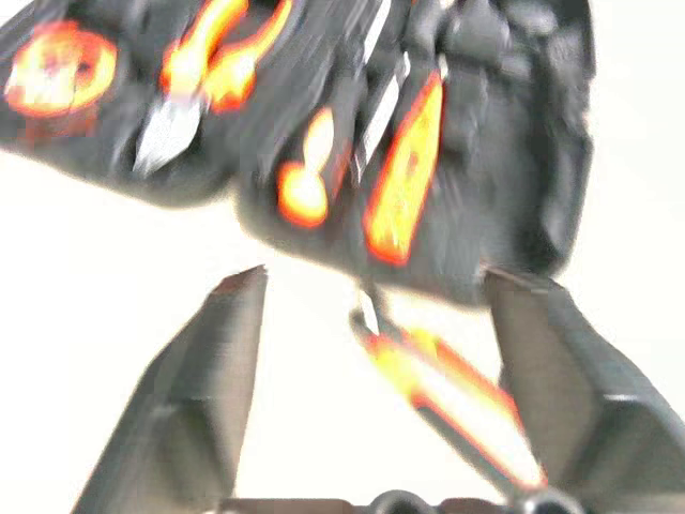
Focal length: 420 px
farther item, pixel (519,408) vs pixel (454,479):
Pixel (454,479)
pixel (424,282) depth from viewpoint:
14.7 cm
pixel (381,407) z-depth:
14.1 cm
real distance pixel (454,479) to pixel (465,439):
1.5 cm
